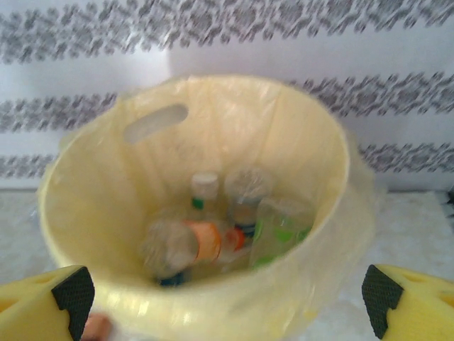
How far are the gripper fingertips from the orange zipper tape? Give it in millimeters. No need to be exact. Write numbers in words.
no orange zipper tape visible

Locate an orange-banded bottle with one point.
(x=206, y=245)

